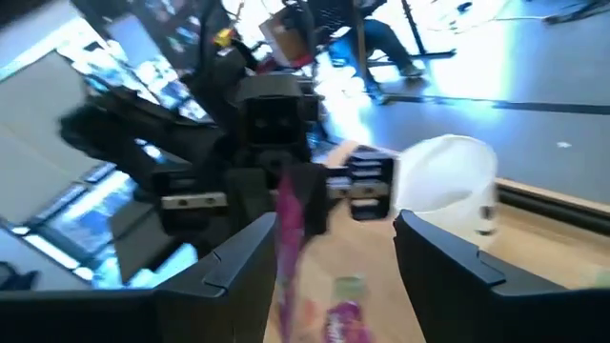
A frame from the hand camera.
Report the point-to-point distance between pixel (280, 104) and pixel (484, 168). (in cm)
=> 31
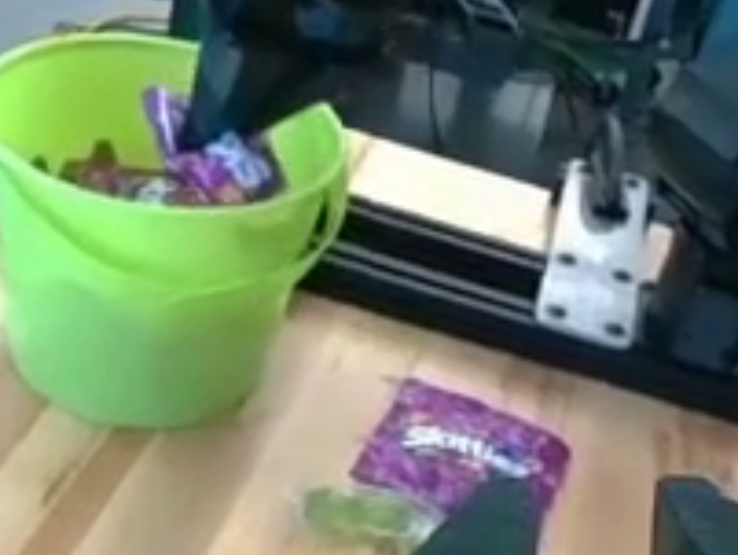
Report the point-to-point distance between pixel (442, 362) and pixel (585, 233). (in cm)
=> 14
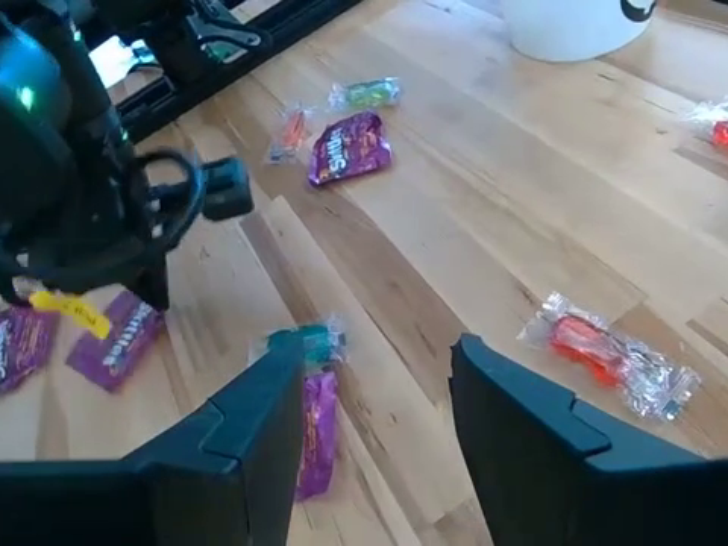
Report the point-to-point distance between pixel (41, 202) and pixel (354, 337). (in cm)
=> 19
